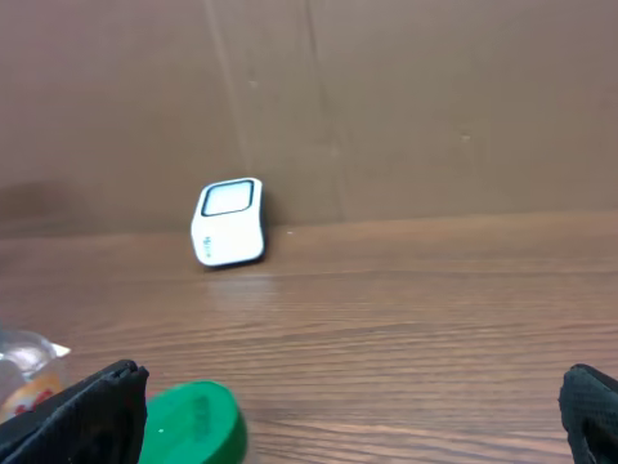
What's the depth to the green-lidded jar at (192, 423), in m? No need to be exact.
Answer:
Roughly 0.22 m
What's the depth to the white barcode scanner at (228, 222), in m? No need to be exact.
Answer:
Roughly 0.54 m
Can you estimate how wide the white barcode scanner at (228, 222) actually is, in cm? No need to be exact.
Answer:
Roughly 9 cm
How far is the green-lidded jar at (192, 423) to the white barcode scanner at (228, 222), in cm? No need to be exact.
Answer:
Roughly 35 cm
